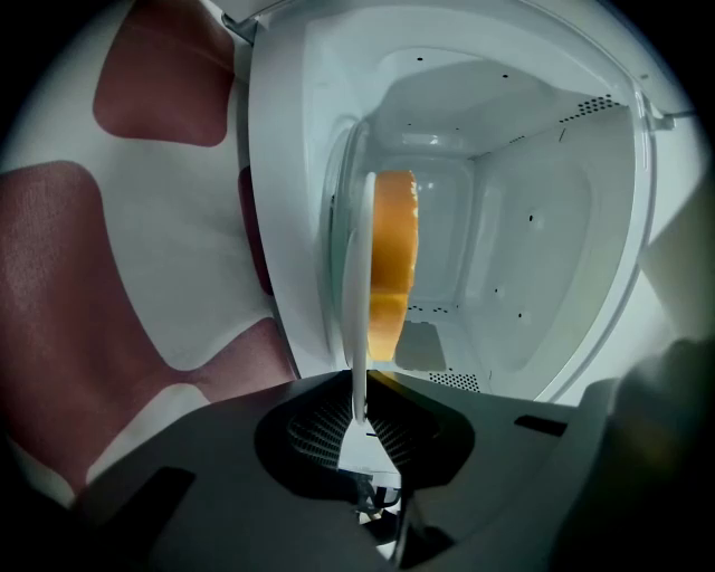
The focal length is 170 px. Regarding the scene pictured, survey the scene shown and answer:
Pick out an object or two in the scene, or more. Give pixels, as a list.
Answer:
- food (394, 258)
- white plate (358, 291)
- open microwave (536, 223)

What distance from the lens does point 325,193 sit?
0.275ft

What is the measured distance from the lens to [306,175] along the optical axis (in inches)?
2.59

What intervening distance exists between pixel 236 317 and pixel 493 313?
0.303 metres

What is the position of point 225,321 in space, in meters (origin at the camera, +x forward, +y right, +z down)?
(0.076, -0.070, 0.019)

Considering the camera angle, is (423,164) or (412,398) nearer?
(412,398)

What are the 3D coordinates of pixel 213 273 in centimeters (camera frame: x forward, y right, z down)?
(6.8, -7.0, -0.6)

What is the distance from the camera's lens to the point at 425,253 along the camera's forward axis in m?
0.300

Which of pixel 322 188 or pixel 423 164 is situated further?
pixel 423 164

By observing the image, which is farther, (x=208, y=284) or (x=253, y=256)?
(x=253, y=256)

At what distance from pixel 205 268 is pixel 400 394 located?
108mm

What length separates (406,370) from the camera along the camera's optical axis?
199mm

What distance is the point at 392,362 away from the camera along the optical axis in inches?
8.32

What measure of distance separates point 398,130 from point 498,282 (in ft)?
0.849

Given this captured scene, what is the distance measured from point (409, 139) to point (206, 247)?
10.78 inches

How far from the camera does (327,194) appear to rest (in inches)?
3.42

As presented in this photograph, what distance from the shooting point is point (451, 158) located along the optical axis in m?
0.213

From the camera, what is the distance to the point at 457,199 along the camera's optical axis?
0.247 m
